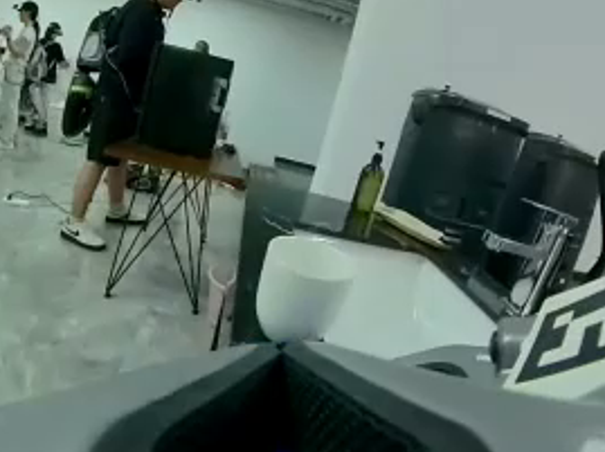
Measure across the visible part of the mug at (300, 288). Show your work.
True span ≈ 8.1 cm
Edge pixels: (257, 288), (349, 288)
Apparent span = 349 − 257 = 92 px
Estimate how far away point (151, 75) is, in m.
1.511
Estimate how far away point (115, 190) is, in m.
2.298
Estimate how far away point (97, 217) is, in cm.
235.8
